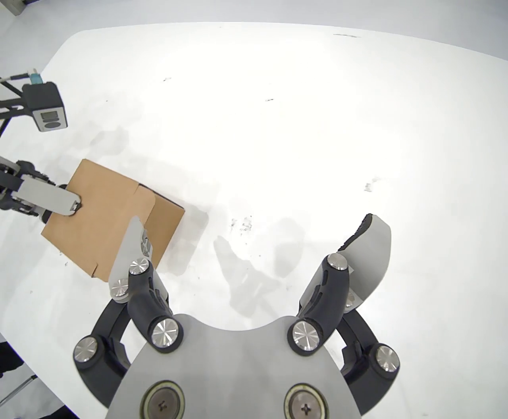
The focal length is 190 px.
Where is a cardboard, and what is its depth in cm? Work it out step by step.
Position in the image: (90, 236)
Endpoints: (86, 272), (136, 182)
Size in the image = √((136 − 86)² + (272 − 182)²) = 103 px
Actual size ≈ 9.6 cm
Depth = focal length × actual size / size in the image = 190 × 9.6 / 103 = 17.7 cm
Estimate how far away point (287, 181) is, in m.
0.217
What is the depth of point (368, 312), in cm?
16.6
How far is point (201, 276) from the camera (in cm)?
20.8
